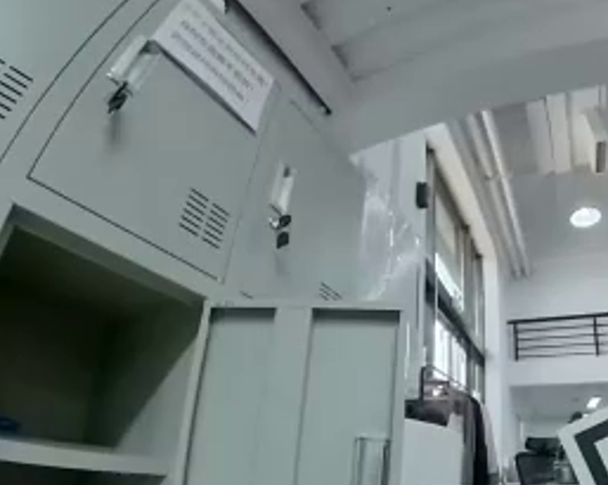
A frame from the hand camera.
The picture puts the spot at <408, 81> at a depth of 1.6 m.
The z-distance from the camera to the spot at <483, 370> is 4.7 m.
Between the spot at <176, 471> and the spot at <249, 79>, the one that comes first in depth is the spot at <176, 471>.
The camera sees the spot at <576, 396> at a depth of 4.3 m.
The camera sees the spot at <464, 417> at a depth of 2.0 m.
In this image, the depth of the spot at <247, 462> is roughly 0.3 m.
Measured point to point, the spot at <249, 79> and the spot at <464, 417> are 2.3 m apart.
